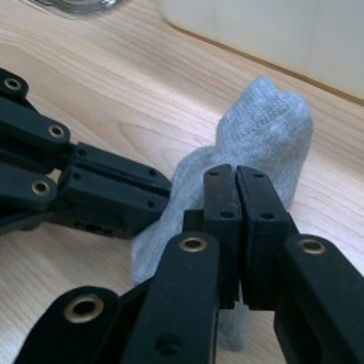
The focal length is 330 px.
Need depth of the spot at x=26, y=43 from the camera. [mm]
223 mm or so.
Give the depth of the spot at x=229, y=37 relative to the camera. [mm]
Somewhere near 186 mm.
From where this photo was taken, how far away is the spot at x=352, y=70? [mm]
It's about 151 mm away.
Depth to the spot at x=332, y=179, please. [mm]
About 146 mm.
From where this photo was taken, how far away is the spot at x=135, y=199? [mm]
Roughly 114 mm.
